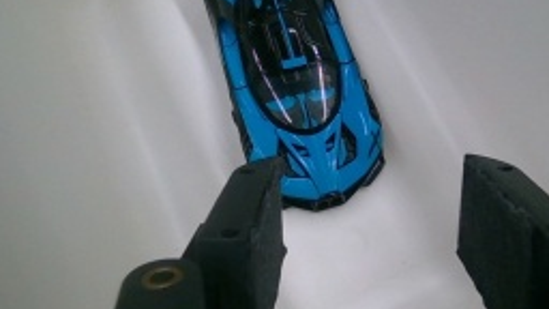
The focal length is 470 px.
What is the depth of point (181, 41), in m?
0.254
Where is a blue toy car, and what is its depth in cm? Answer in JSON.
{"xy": [305, 108], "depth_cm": 21.5}
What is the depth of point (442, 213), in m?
0.237
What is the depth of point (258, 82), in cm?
21.7
